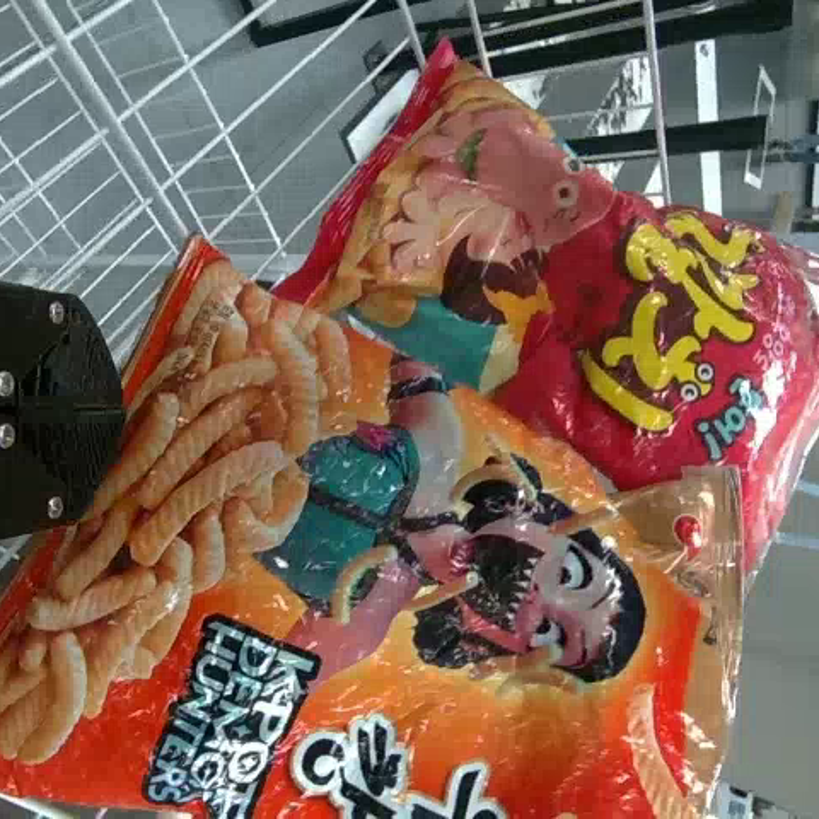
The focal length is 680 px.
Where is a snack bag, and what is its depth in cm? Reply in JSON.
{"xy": [667, 340], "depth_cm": 22.8}
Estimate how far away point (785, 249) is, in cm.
27.8
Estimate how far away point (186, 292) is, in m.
0.19
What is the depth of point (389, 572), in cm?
17.7
